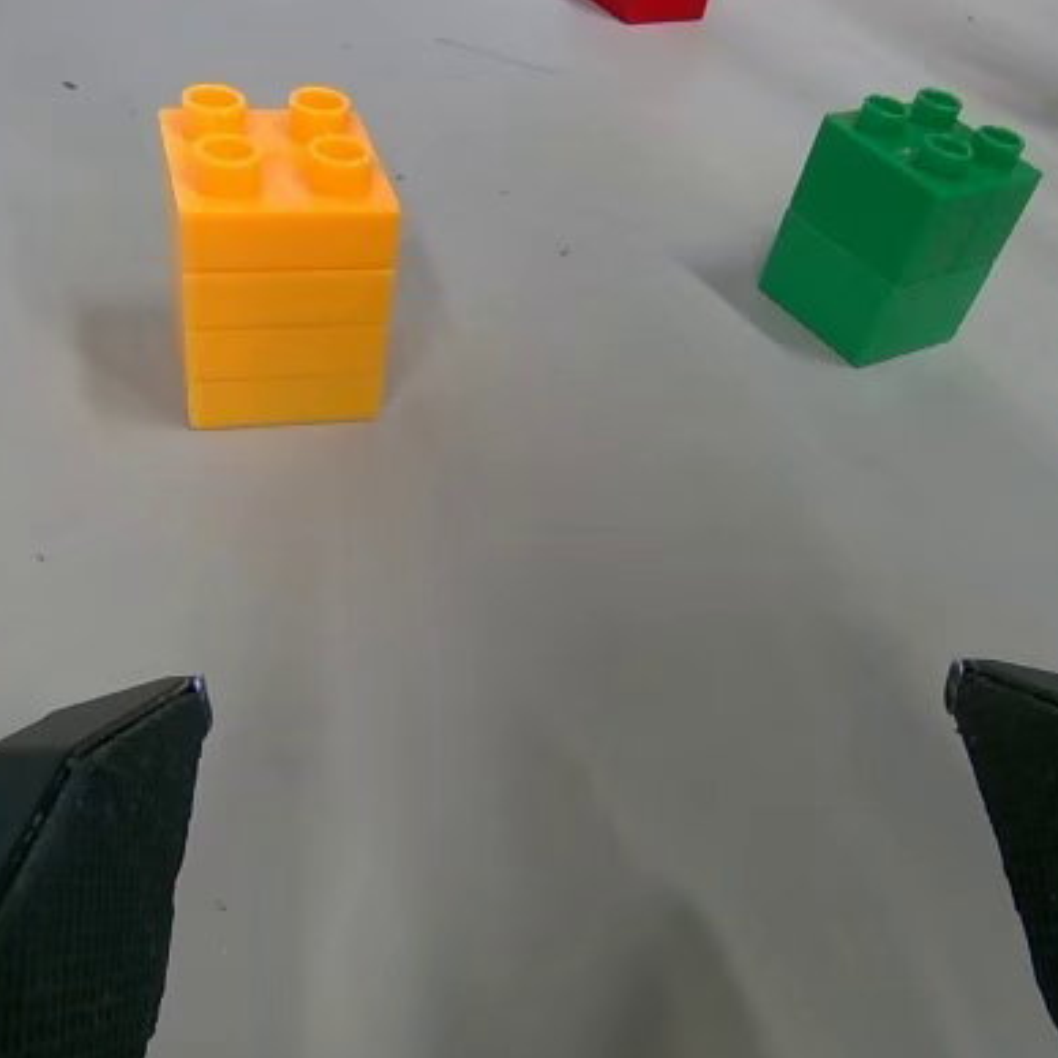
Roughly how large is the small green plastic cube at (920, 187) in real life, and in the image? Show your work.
Real size ≈ 4.1 cm
Edges: (823, 129), (1005, 238)
Size in pixels = √((1005 - 823)² + (238 - 129)²) = 212 px
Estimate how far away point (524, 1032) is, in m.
0.114
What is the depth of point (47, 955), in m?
0.066
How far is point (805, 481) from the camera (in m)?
0.187
